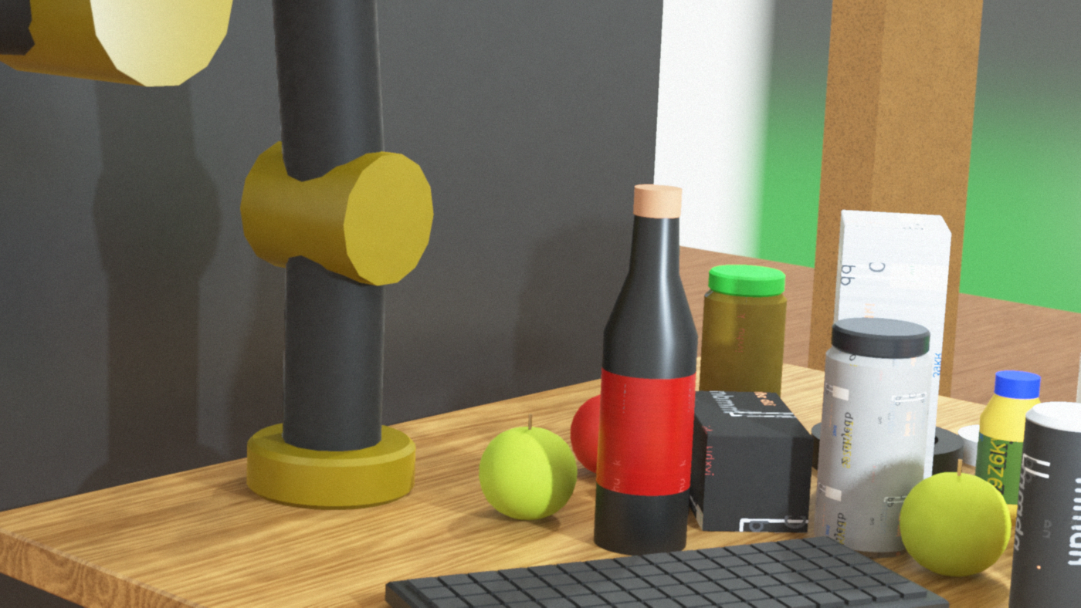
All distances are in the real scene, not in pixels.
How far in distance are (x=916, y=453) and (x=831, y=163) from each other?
324.4 cm

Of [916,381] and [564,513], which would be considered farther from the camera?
[564,513]

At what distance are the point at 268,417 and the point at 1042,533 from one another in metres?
0.703

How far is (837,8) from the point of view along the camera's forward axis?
4.427m

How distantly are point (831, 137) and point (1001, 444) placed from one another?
3152 mm

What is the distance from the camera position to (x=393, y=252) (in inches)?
53.05

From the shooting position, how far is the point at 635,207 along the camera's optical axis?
49.82 inches

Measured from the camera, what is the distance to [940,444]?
4.919ft

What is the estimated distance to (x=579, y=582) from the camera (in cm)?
117.7

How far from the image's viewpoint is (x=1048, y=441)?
1.120 meters

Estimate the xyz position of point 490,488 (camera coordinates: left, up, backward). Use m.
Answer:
(0.033, -0.121, -1.330)

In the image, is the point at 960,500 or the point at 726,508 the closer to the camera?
the point at 960,500

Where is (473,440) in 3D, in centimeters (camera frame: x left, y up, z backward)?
(5.1, -10.4, -154.8)

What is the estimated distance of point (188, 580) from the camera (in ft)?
3.934

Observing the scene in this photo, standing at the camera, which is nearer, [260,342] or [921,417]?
[921,417]

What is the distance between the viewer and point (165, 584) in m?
1.191

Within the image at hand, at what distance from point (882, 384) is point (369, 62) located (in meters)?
0.390
